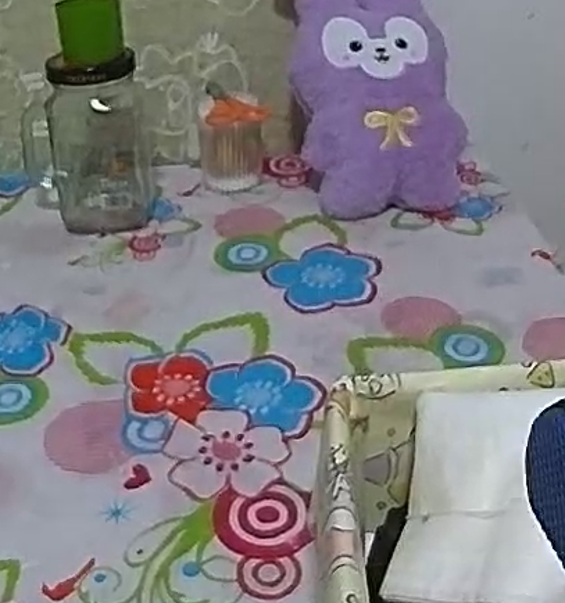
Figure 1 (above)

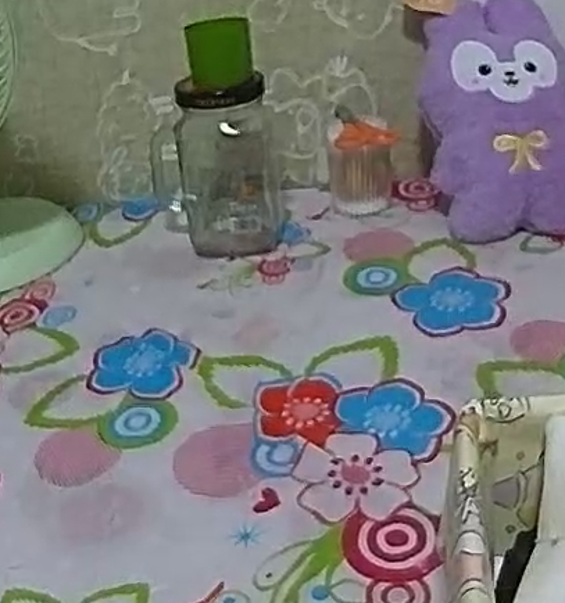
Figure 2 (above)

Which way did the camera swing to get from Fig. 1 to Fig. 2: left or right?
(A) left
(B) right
(A)
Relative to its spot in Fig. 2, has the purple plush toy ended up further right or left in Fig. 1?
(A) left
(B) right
(A)
